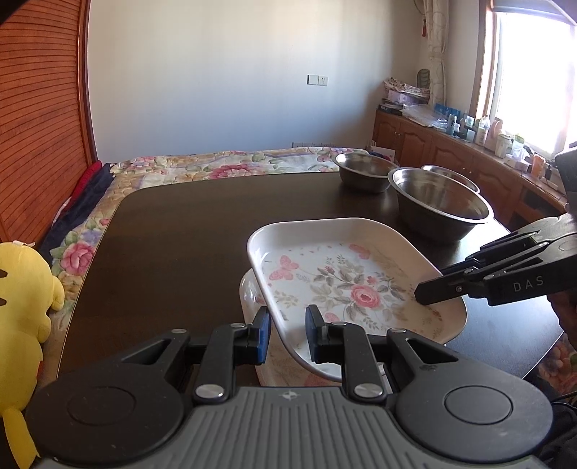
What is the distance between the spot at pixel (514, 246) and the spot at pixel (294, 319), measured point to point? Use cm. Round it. 18 centimeters
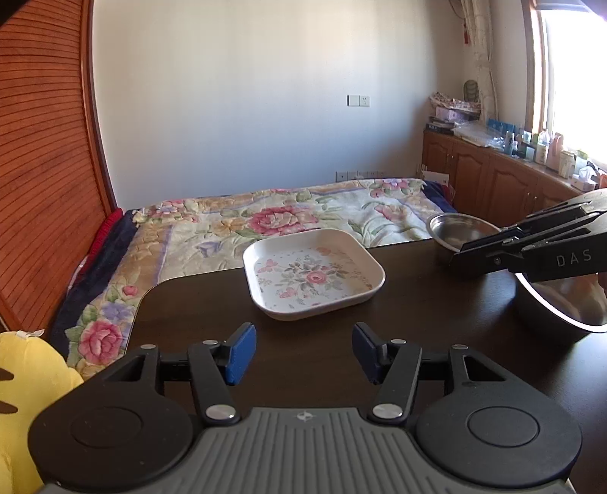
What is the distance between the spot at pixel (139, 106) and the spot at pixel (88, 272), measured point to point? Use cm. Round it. 145 centimeters
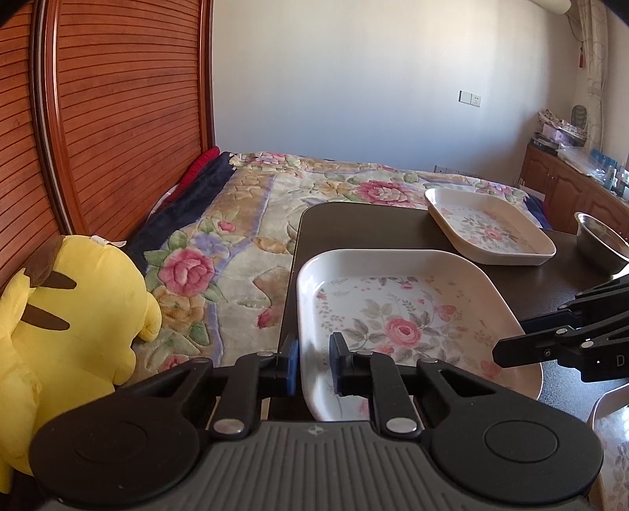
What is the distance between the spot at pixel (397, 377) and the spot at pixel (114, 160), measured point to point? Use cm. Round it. 70 centimeters
